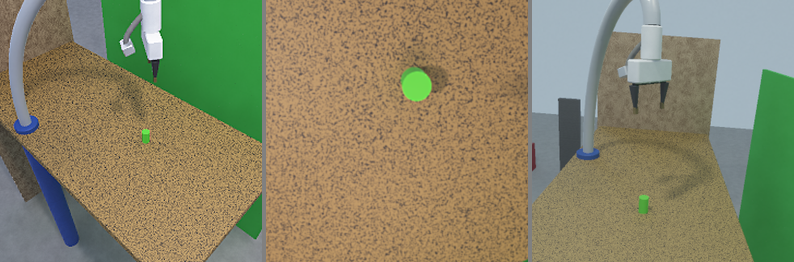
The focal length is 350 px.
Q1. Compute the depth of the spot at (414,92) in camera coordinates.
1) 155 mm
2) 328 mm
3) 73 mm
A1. 2

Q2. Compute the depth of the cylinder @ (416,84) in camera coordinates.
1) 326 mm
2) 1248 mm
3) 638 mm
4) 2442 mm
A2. 1

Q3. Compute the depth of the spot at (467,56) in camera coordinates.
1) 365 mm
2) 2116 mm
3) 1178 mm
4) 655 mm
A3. 1

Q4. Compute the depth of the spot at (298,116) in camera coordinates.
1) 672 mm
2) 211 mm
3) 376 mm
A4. 3

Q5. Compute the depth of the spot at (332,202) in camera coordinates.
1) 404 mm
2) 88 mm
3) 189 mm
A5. 1

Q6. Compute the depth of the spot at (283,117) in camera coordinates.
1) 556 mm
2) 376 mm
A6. 2

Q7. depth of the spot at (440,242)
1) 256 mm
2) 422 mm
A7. 2

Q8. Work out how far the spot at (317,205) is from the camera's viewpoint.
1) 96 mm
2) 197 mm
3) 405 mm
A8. 3

